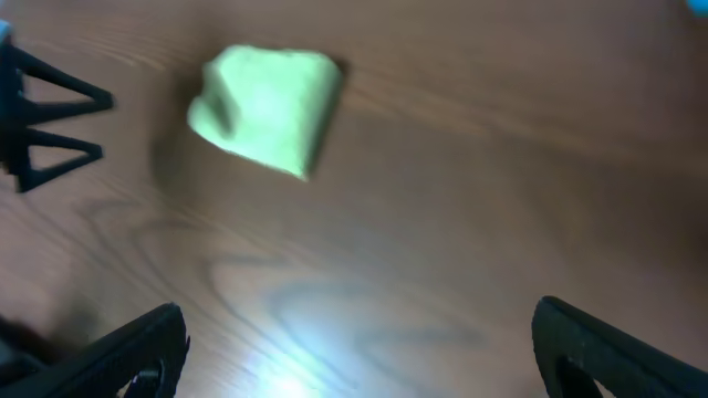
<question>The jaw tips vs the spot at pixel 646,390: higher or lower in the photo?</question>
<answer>Higher.</answer>
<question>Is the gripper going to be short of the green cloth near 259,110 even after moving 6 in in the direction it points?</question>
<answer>Yes.</answer>
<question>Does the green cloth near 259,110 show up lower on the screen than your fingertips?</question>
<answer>No.</answer>
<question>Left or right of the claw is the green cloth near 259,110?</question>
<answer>Left.</answer>
